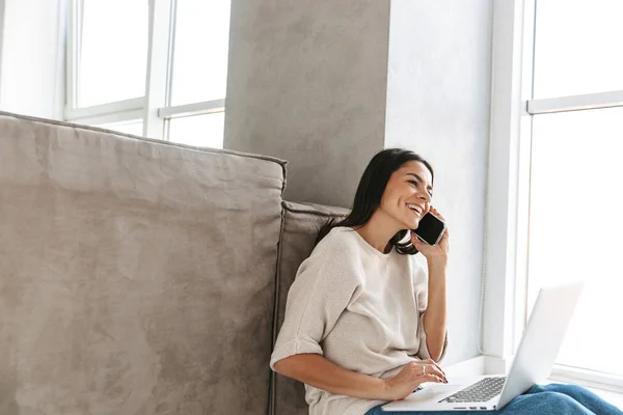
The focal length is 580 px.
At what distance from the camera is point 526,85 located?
6.95ft

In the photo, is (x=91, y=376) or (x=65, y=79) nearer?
(x=91, y=376)

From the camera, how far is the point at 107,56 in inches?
135

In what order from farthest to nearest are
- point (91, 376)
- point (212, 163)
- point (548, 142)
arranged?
point (548, 142), point (212, 163), point (91, 376)

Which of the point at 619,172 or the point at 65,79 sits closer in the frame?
the point at 619,172

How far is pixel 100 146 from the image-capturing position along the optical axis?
3.69 ft

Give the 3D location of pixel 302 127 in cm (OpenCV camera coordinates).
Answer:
(-3, -27, 194)

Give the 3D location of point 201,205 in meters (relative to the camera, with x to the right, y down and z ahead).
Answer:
(-0.24, 0.00, 1.29)

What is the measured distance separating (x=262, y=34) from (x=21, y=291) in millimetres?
1345

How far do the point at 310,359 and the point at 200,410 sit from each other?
29cm

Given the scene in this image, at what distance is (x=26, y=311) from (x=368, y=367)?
71 centimetres

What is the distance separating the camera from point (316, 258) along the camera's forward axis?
52.6 inches

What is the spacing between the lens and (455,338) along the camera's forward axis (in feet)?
6.39

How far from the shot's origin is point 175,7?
9.86 ft

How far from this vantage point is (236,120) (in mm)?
2180

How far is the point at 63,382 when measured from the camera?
107 cm

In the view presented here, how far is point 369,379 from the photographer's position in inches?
49.1

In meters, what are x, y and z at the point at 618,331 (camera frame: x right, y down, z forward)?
(1.00, 0.40, 1.90)

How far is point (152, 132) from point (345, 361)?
202 cm

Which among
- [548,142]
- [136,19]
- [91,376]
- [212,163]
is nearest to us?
[91,376]

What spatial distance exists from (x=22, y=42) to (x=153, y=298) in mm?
2795

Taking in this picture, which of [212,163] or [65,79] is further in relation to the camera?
[65,79]

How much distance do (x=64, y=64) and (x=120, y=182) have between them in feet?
9.17
